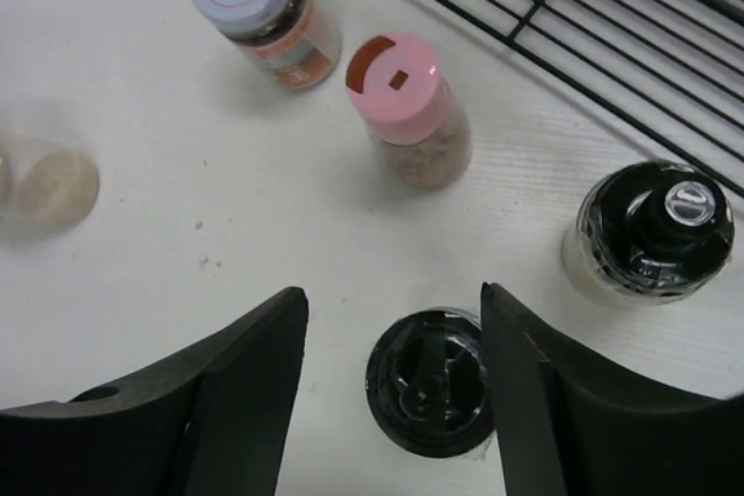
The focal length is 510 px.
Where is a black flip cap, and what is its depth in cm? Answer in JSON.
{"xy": [433, 381], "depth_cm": 20.5}
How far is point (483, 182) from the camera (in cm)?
33.7
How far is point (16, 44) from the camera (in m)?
0.424
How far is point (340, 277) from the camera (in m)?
0.344
